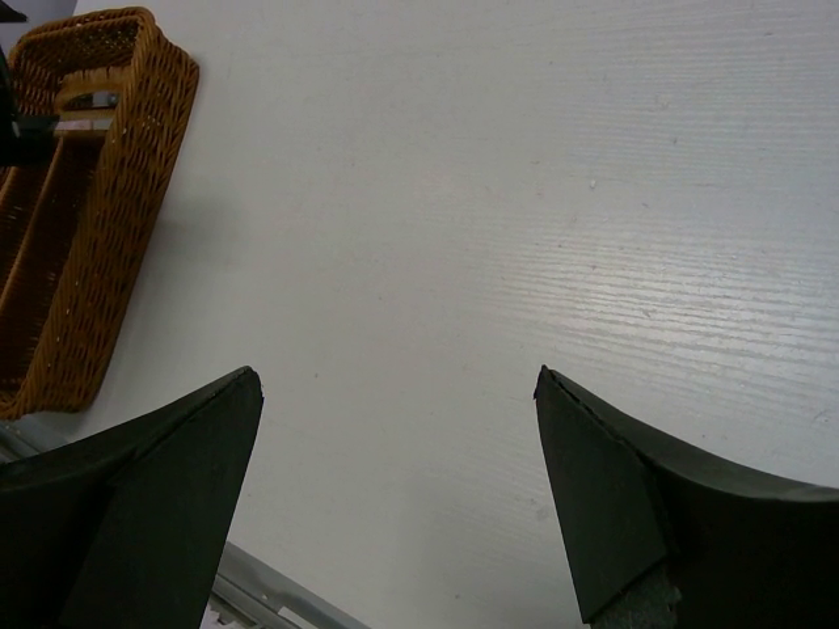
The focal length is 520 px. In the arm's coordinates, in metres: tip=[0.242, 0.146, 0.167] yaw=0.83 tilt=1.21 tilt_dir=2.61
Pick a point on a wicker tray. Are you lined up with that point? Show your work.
Wicker tray: pixel (68, 311)
Going straight down, the gripper lands at: (545, 419)
Error right in the picture ≈ -0.395 m
Error up in the picture ≈ 0.103 m
Picture right, in the arm's axes = (cos(yaw), sin(yaw)) = (cos(0.83), sin(0.83)) = (0.675, 0.738)
Picture up, in the arm's axes = (-sin(yaw), cos(yaw)) = (-0.738, 0.675)
Move = error right × picture right + error up × picture up = -0.395 × (0.675, 0.738) + 0.103 × (-0.738, 0.675) = (-0.343, -0.222) m
Target = tip + move = (0.242, 0.146) + (-0.343, -0.222) = (-0.101, -0.076) m
Length of the move = √((-0.343)² + (-0.222)²) = 0.409 m
Lined up (within 0.02 m)? 0.409 ≥ 0.02, so no
